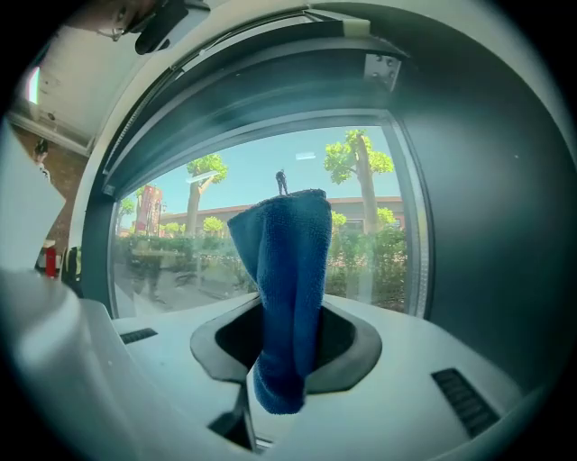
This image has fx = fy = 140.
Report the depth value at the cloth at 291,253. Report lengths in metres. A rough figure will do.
Somewhere near 0.08 metres.
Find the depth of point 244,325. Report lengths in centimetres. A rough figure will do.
Roughly 7 centimetres.
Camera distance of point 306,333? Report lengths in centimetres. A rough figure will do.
It's roughly 7 centimetres from the lens.
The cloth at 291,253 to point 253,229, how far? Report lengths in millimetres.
32 millimetres or so.
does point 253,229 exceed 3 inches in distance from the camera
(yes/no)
Yes
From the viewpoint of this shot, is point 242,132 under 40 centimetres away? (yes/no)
Yes
